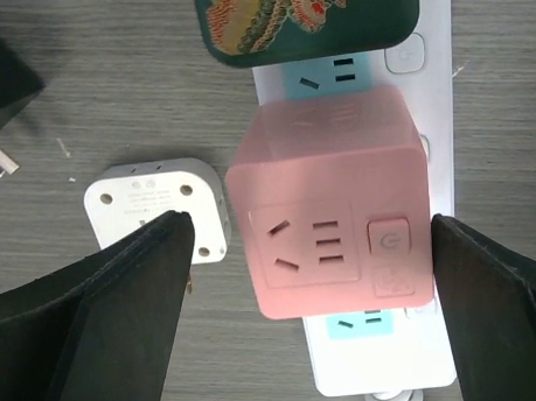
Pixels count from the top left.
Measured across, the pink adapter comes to 5.7 cm.
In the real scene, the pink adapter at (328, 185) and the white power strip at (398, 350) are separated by 14.6 cm, point to point.
